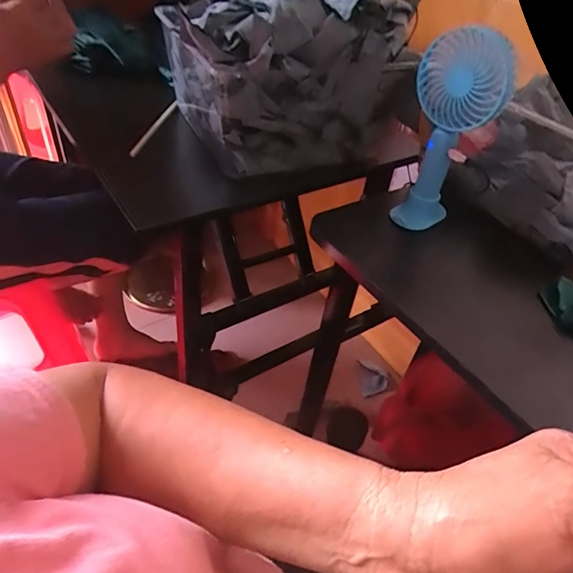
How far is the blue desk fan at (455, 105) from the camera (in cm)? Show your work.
Opposite edges: (473, 24), (435, 225)
Real size ≈ 23.5 cm
Size in pixels = √((473 - 435)² + (225 - 24)²) = 205 px
Focal length ≈ 450 px
Distance = focal length × real size / size in pixels = 450 × 23.5 / 205 = 51.6 cm
